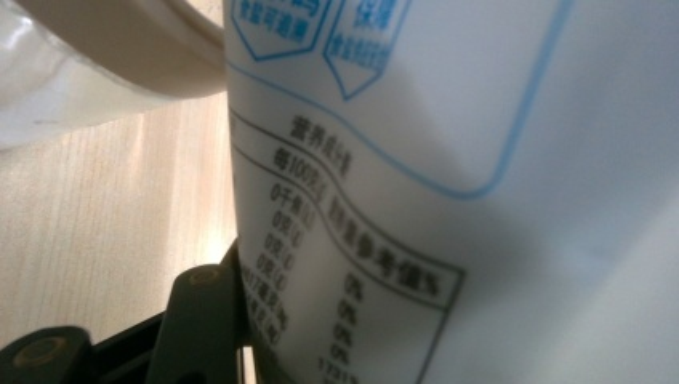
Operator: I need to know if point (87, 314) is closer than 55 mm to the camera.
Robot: No.
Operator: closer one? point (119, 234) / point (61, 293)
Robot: It looks like point (61, 293) is nearer.
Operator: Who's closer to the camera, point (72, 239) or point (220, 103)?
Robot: Point (72, 239) is nearer.
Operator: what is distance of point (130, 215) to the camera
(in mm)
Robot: 148 mm from the camera.
